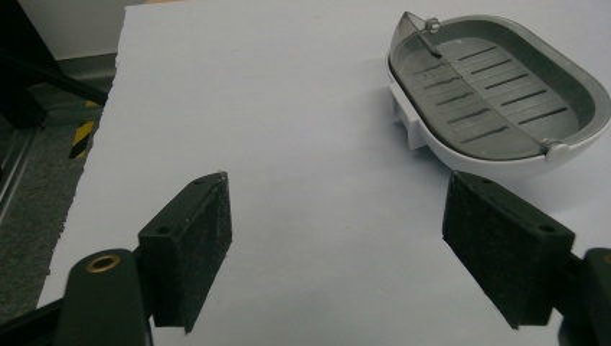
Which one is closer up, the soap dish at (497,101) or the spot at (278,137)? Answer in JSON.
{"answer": "soap dish at (497,101)"}
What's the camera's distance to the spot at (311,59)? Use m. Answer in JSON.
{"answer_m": 0.276}
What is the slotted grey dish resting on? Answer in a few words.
A white sheet-covered surface.
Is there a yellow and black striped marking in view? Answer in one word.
Yes
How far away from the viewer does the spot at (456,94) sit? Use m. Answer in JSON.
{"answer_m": 0.184}
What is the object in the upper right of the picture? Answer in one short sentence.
It is a grey and white oval dish with slots in its base, which looks like a soap dish.
